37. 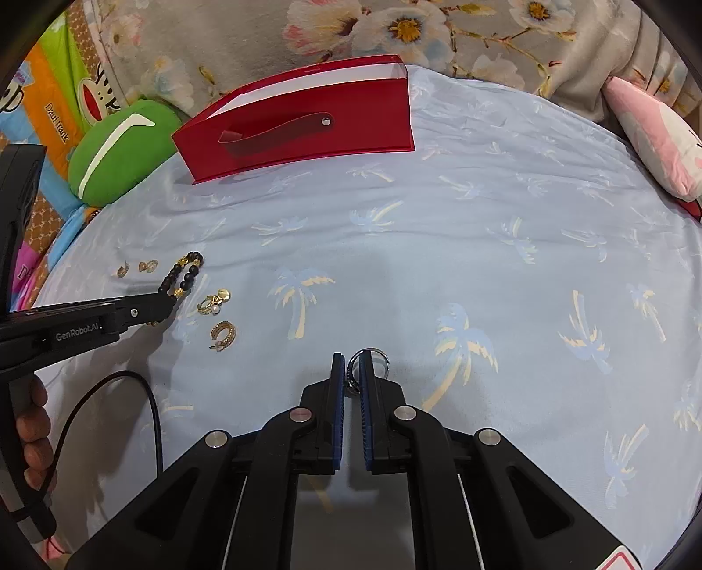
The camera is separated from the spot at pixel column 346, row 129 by 0.27 m.
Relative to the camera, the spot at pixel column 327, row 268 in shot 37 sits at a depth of 0.18 m.
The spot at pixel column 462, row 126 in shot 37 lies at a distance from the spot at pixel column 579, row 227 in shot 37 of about 0.25 m.
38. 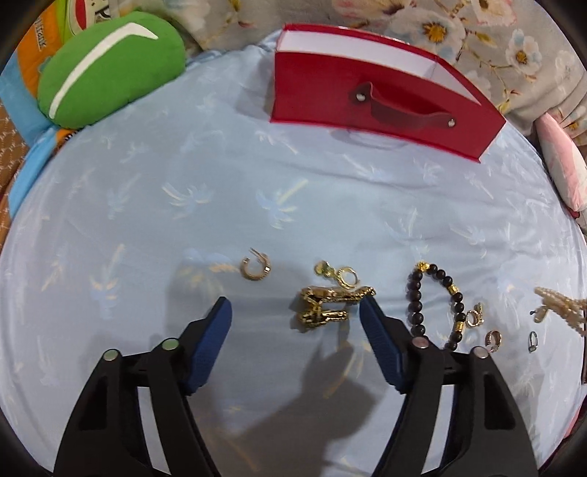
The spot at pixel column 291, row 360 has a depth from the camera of 0.11 m.
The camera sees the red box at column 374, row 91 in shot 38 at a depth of 0.19 m.
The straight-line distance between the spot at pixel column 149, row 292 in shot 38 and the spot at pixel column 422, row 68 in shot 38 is 0.58 m.
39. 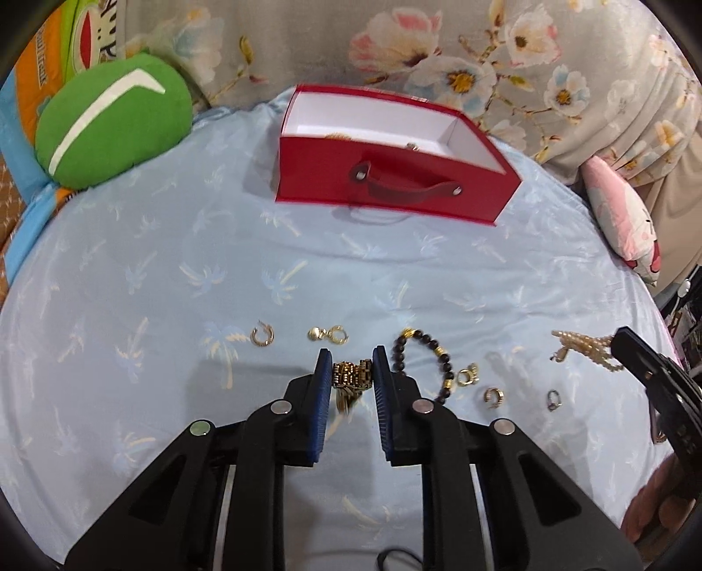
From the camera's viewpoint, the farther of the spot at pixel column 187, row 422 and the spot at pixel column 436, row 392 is the spot at pixel column 436, row 392.
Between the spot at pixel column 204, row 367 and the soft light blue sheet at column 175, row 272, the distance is 0.11 m.
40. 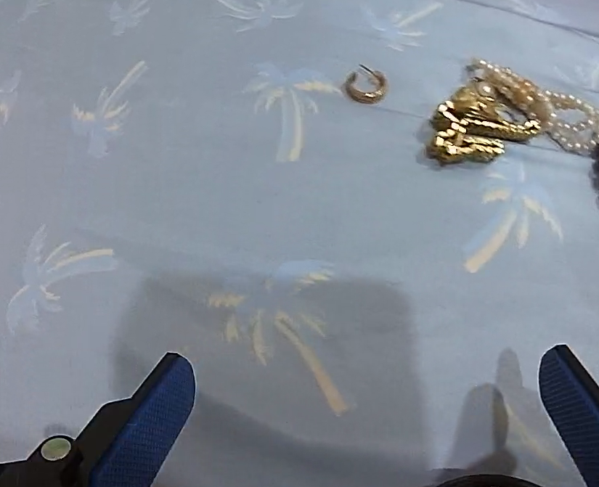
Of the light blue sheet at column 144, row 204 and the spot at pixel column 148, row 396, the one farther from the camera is the light blue sheet at column 144, row 204.
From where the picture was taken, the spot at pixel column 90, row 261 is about 0.15 m away.
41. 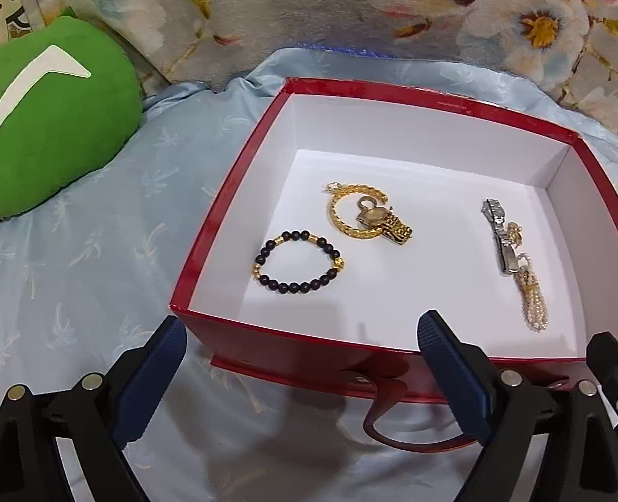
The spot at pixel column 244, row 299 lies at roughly 0.23 m from the camera.
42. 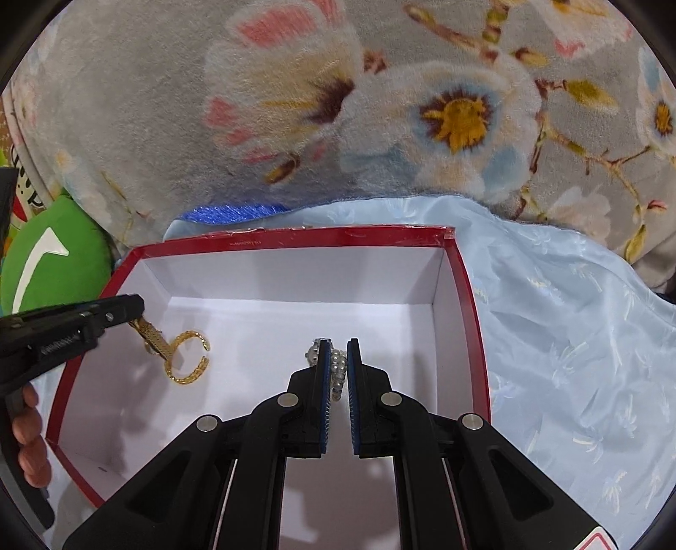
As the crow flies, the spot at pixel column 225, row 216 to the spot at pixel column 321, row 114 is 0.18 m.
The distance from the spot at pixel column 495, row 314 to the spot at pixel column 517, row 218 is 0.15 m.
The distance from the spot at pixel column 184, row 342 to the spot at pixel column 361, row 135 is 0.28 m.
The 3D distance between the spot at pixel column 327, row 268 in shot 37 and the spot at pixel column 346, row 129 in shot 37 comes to 0.20 m.
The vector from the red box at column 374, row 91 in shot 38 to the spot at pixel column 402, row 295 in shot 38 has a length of 0.20 m.
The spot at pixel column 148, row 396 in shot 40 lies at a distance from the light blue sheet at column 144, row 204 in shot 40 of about 0.09 m.
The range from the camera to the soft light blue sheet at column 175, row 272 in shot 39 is 0.22 m.
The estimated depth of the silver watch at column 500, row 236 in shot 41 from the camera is 0.25 m.
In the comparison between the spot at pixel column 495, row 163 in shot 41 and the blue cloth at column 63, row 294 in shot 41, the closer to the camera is the blue cloth at column 63, row 294 in shot 41.
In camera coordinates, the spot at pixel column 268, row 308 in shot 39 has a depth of 0.22 m.
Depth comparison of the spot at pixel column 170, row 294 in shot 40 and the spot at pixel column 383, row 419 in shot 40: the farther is the spot at pixel column 170, row 294 in shot 40.
